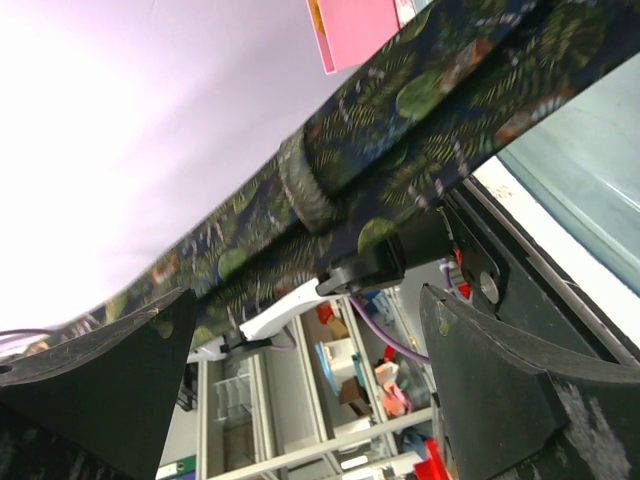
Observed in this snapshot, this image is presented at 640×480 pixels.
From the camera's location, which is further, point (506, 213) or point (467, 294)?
point (467, 294)

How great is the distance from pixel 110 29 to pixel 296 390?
204.2 centimetres

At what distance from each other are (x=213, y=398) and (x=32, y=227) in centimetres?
185.4

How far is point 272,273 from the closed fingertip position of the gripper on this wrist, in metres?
0.016

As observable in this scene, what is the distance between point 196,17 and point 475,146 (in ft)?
1.663

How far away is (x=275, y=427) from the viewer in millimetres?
2123

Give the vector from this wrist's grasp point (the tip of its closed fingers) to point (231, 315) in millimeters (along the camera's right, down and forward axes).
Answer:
(-30, 9, 5)

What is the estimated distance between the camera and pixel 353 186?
125 millimetres

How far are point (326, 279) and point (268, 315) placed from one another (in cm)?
13.2

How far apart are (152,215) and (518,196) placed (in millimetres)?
566

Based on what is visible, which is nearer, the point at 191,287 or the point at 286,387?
the point at 191,287

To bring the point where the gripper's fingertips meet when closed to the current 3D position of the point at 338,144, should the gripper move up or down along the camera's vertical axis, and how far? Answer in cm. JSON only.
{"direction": "up", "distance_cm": 4.9}

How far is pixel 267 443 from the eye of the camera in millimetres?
2005

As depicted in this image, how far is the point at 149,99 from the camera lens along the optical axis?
21.36 inches

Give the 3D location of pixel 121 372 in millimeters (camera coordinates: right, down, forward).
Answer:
(-48, 31, 92)

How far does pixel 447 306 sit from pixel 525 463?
0.159 ft

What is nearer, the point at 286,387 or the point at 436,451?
the point at 436,451

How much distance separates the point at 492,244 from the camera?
1.112 feet

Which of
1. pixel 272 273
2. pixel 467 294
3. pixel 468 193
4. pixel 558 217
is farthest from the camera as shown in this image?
pixel 467 294

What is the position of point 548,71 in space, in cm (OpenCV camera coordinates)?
(5.7, -4.3, 9.9)

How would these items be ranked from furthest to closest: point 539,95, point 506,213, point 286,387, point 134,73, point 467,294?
1. point 286,387
2. point 134,73
3. point 467,294
4. point 506,213
5. point 539,95

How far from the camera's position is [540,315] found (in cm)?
29.7

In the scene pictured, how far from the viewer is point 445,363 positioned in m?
0.118

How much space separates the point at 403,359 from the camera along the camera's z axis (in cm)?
207.1

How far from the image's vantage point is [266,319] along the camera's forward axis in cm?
50.0

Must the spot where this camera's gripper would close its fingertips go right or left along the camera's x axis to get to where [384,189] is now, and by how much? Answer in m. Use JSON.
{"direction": "right", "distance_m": 0.025}

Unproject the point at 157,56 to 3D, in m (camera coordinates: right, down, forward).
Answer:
(-0.217, -0.244, 0.512)
